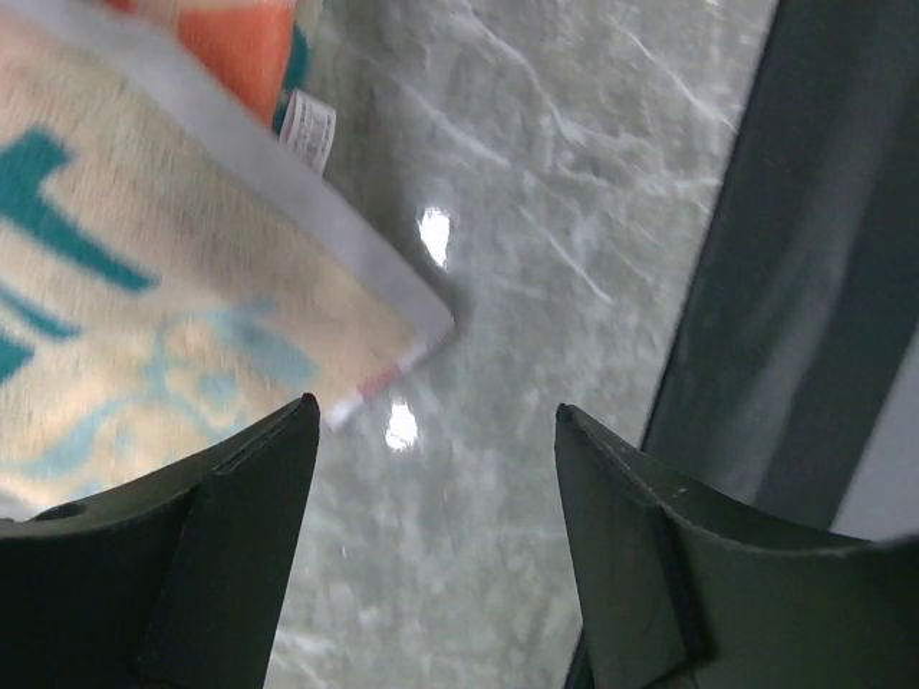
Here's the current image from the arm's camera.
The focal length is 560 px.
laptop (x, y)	Laptop not visible
